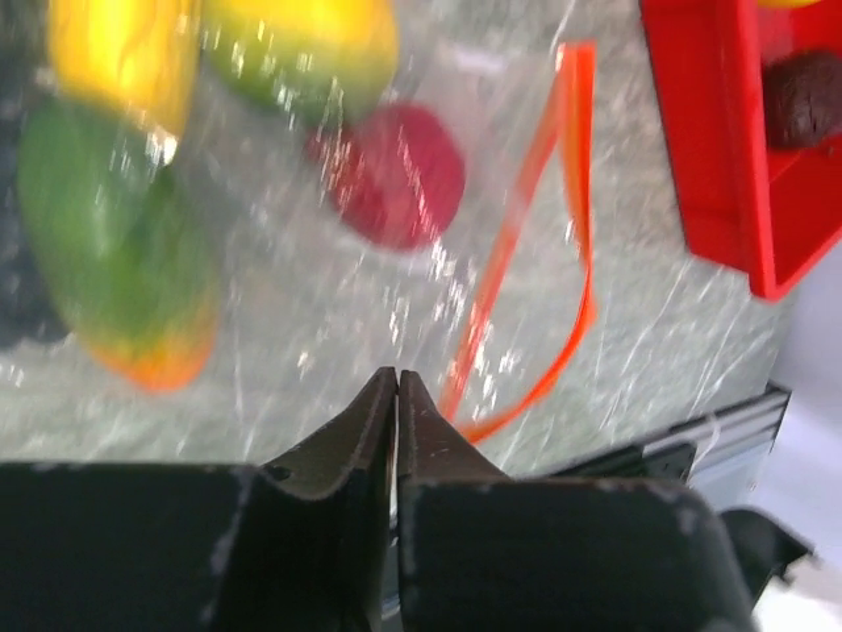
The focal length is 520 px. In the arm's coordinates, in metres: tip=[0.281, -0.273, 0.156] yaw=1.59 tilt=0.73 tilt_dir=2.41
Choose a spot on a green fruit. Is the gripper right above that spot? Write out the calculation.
Green fruit: pixel (121, 249)
Spot straight below the gripper: (264, 265)
Gap right in the image ≈ -0.062 m
Gap up in the image ≈ 0.029 m
Image right, in the arm's axes = (cos(yaw), sin(yaw)) = (cos(1.59), sin(1.59)) = (-0.019, 1.000)
Image up, in the arm's axes = (-sin(yaw), cos(yaw)) = (-1.000, -0.019)
Move = gap right · image right + gap up · image up = -0.062 · (-0.019, 1.000) + 0.029 · (-1.000, -0.019) = (-0.028, -0.063) m
Goal = tip + move = (0.281, -0.273) + (-0.028, -0.063) = (0.253, -0.336) m
Length of the move = √((-0.028)² + (-0.063)²) = 0.069 m
Lined up (within 0.02 m)? 0.069 ≥ 0.02, so no
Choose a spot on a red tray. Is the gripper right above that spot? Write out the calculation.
Red tray: pixel (761, 210)
Spot straight below the gripper: (264, 265)
Gap right in the image ≈ 0.297 m
Gap up in the image ≈ 0.018 m
Image right, in the arm's axes = (cos(yaw), sin(yaw)) = (cos(1.59), sin(1.59)) = (-0.019, 1.000)
Image up, in the arm's axes = (-sin(yaw), cos(yaw)) = (-1.000, -0.019)
Move = gap right · image right + gap up · image up = 0.297 · (-0.019, 1.000) + 0.018 · (-1.000, -0.019) = (-0.024, 0.297) m
Goal = tip + move = (0.281, -0.273) + (-0.024, 0.297) = (0.257, 0.024) m
Length of the move = √((-0.024)² + 0.297²) = 0.298 m
Lined up (within 0.02 m)? 0.298 ≥ 0.02, so no
